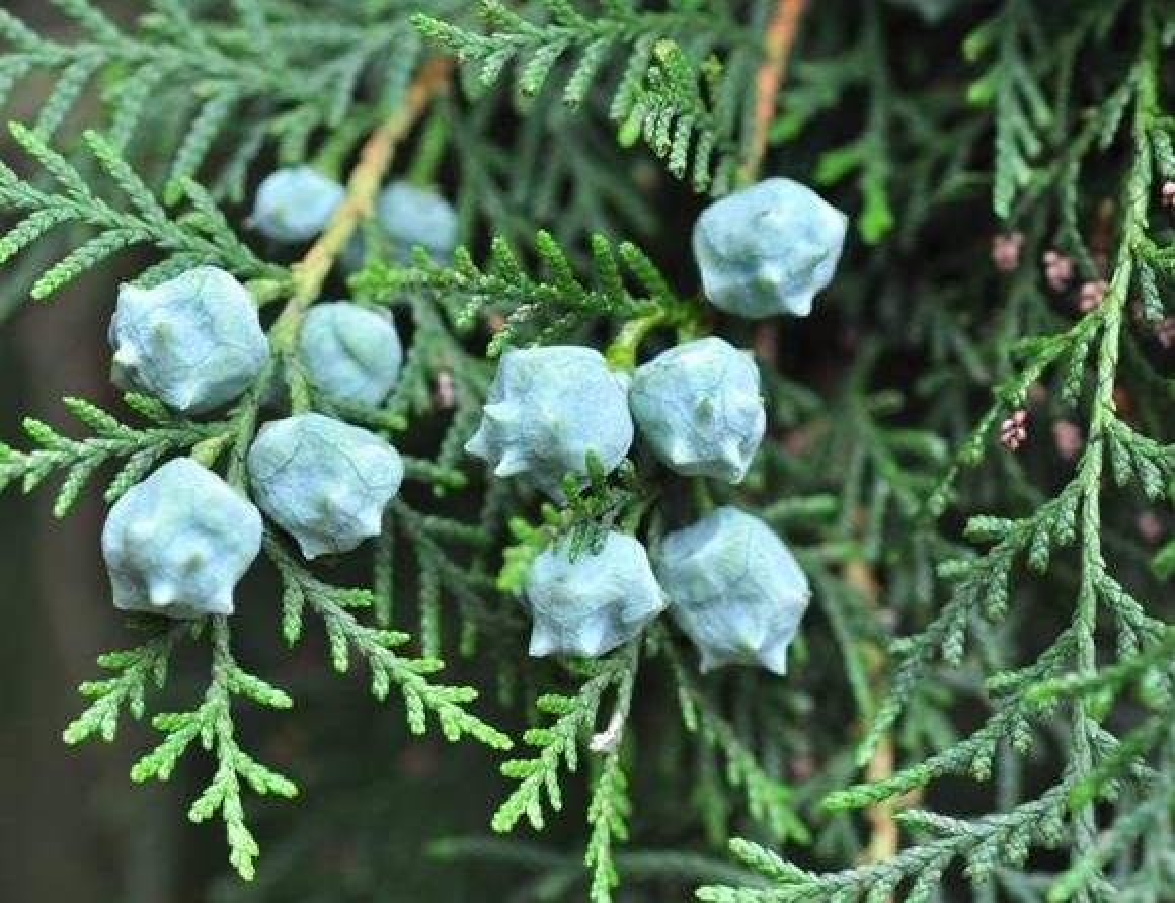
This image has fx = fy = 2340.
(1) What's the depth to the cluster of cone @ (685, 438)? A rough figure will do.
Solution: around 0.16 m
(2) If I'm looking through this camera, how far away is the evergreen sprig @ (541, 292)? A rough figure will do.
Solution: around 0.17 m
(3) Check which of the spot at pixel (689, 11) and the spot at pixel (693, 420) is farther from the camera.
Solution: the spot at pixel (689, 11)
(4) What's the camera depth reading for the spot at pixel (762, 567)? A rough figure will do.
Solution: around 0.17 m
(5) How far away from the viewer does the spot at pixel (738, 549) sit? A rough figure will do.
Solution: around 0.17 m
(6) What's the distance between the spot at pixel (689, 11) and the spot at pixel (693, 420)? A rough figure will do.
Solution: around 0.04 m
